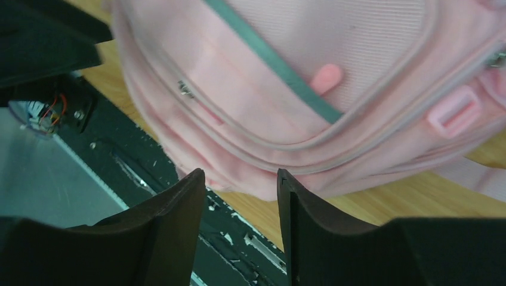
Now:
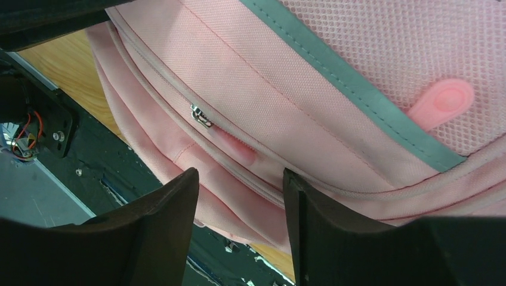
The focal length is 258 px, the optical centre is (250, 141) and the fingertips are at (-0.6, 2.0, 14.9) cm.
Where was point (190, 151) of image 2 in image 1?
[181, 119]
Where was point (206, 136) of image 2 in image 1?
[191, 107]
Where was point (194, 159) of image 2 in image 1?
[183, 125]
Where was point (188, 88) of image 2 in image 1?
[177, 68]
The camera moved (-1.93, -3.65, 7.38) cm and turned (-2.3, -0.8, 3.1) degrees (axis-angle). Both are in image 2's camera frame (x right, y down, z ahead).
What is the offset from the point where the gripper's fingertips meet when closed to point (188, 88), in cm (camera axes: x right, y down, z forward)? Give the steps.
Match in image 1: (177, 68)
Lens distortion: small
Without the rotation = (177, 68) rotated by (2.3, 0.8, -3.1) degrees = (176, 61)
Shift in y = 61 - 88 = -27 px
Pixels from centre = 61 - 141 = -80 px
Depth = (focal length · move down - pixels from centre · move ahead) / shift = (258 · (-3.65) - (-80) · 7.38) / (-27) = (-941.7 - (-590.4)) / (-27) = -351.3 / (-27) = 13.0 cm
Right of the camera = (x - centre x) · depth / focal length = (188 - 250) · 13.0 / 258 = -3.1 cm
Down from the camera = (y - centre y) · depth / focal length = (88 - 141) · 13.0 / 258 = -2.7 cm
Offset = (right, down, depth) - fingertips = (-3.1, -2.7, 13.0) - (-0.6, 2.0, 14.9) = (-2.5, -4.7, -1.9) cm
Between the fingers? no
